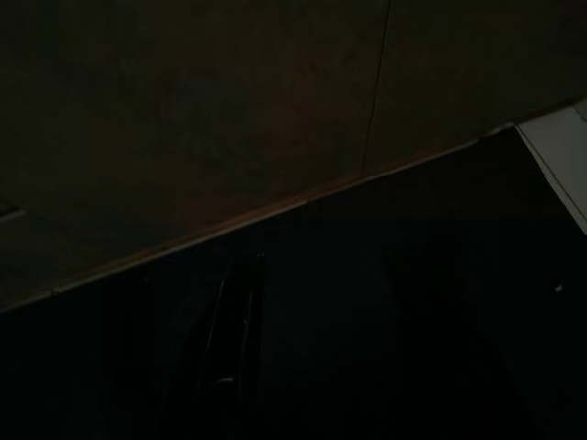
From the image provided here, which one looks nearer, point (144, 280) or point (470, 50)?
point (470, 50)

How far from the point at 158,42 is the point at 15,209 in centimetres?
30.4

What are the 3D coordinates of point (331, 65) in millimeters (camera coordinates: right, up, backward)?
(40, 160, -395)

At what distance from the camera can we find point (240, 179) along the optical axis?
0.541 m

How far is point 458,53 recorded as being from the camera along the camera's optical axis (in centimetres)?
44.9

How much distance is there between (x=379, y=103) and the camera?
1.593ft

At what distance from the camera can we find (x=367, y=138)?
56.4 cm

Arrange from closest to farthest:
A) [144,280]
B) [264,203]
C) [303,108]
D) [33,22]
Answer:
[33,22] < [303,108] < [264,203] < [144,280]

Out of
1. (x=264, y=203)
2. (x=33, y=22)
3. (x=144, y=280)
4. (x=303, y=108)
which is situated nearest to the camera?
(x=33, y=22)

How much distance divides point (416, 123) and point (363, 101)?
14.1 centimetres

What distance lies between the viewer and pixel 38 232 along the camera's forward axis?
0.522 metres

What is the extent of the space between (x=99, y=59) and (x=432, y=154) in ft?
1.930

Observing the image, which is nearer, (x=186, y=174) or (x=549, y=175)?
(x=186, y=174)

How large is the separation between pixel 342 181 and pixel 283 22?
15.68 inches

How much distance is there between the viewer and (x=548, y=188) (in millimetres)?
726

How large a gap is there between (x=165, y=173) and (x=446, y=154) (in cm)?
55.8

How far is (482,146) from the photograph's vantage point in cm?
77.1

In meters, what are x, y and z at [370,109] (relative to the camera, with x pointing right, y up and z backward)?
(0.100, 0.141, -0.493)

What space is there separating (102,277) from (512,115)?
87.3cm

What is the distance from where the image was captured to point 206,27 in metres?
0.312

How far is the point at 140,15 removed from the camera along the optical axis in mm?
287

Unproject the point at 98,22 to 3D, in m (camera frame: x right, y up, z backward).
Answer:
(-0.149, 0.148, -0.283)

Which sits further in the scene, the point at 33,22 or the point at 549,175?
the point at 549,175
